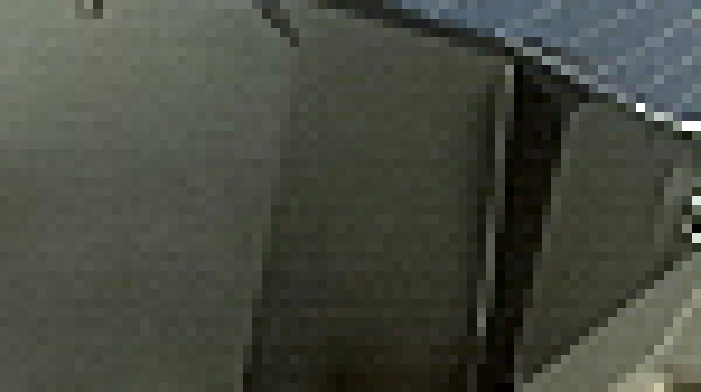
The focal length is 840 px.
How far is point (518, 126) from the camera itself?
53.0 cm

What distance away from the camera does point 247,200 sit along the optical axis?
0.392 m

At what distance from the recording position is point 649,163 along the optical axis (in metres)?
0.560

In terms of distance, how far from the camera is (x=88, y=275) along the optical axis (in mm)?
356

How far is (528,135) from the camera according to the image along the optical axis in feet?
1.722

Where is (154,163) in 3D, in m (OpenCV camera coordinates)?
(-0.079, -0.013, 0.364)

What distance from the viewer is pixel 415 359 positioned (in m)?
0.508

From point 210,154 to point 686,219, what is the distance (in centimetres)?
38.0

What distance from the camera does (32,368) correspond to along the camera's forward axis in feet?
1.144

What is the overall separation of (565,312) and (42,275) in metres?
0.331

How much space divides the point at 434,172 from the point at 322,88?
91 millimetres

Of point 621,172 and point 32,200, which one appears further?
point 621,172

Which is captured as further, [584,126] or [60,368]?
[584,126]

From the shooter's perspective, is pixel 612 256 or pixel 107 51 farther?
pixel 612 256

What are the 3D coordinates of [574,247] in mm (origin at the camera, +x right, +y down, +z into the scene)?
(147, 33, 534)

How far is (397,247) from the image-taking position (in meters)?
0.491

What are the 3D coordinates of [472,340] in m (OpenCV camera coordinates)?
(0.079, 0.094, 0.535)

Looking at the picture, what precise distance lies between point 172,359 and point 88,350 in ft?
0.121

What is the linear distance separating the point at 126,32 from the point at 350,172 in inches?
6.18

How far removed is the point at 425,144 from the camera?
49.9 cm

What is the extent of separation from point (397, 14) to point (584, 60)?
0.443 m
